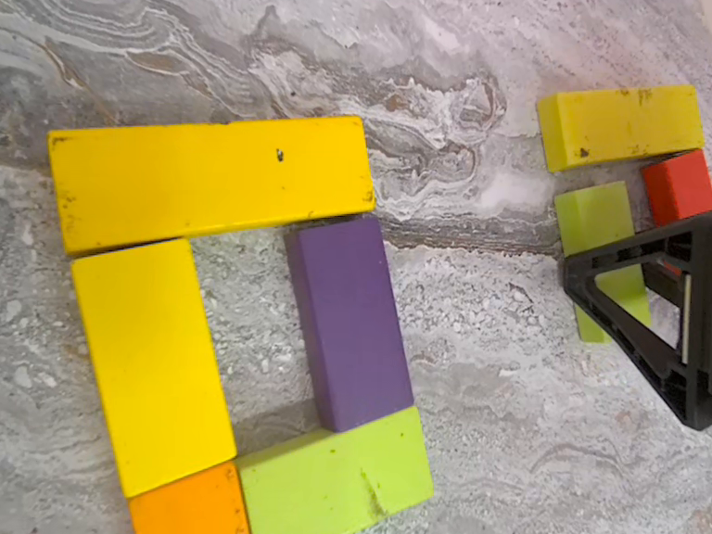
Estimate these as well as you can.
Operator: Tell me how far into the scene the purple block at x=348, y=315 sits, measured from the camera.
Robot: 19.8 cm
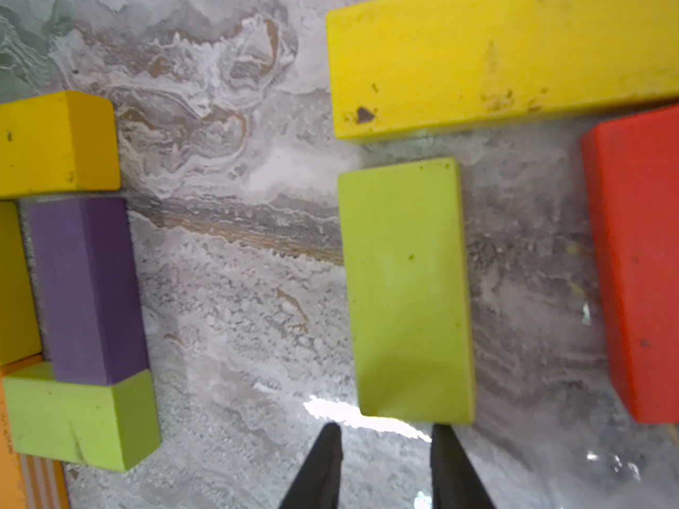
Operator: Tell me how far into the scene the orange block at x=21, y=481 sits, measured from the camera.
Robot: 14.4 cm
